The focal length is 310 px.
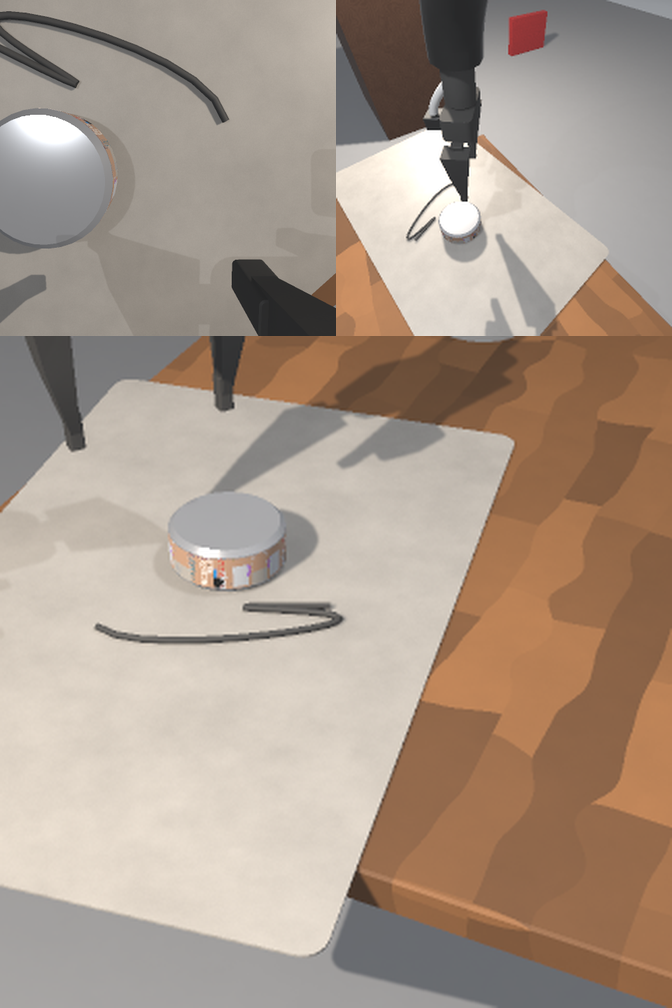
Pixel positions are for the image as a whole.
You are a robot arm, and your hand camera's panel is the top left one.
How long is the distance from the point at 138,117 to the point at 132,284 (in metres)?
0.119

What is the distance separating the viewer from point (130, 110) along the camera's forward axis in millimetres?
206

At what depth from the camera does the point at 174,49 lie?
20.3 centimetres

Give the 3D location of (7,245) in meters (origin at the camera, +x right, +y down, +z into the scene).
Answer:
(-0.116, 0.056, 0.212)

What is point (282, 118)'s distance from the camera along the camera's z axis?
21.2 cm

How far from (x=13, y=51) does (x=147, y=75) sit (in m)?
0.089

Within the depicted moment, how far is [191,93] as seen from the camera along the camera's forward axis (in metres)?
0.207

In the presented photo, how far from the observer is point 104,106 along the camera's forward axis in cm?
20.5

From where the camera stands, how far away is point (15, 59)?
19.6 cm

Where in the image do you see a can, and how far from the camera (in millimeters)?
[44,177], 174 millimeters

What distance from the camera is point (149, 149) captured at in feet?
0.689

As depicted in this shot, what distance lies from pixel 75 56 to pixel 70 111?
3.7cm

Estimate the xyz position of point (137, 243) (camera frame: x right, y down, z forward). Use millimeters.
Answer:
(-22, 53, 217)

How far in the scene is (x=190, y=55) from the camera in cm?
20.4
